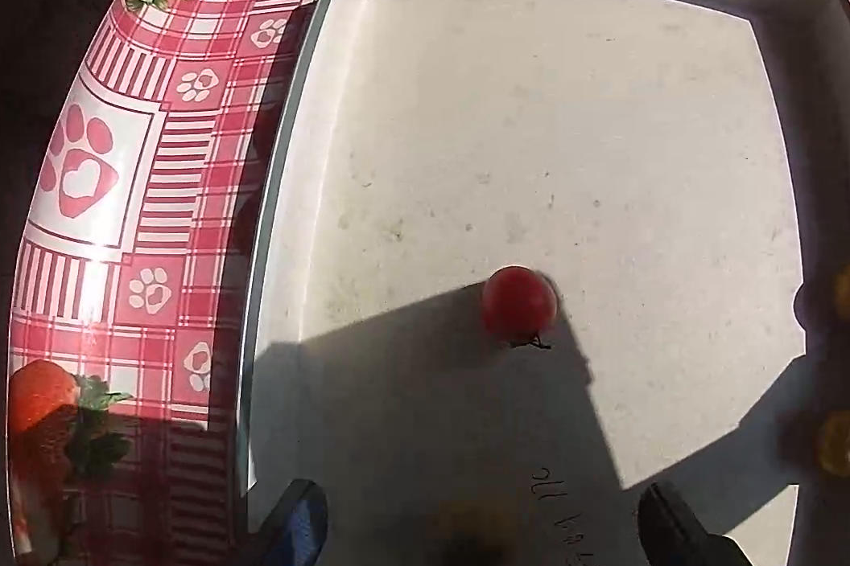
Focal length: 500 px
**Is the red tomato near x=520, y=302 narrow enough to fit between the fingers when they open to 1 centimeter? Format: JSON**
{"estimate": false}

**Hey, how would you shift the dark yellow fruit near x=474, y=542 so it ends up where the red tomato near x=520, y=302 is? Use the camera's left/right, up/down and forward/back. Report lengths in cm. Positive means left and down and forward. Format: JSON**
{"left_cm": -1.3, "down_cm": -7.4, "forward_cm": -1.3}

